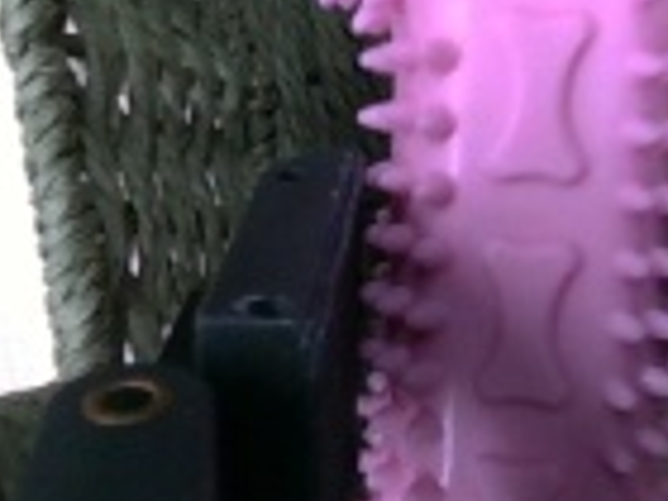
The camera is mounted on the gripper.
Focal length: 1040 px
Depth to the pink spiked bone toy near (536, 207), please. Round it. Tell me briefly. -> Close to 8 cm.
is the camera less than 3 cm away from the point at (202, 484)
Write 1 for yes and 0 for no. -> 0
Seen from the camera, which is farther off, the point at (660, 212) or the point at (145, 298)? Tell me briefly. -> I think the point at (145, 298).
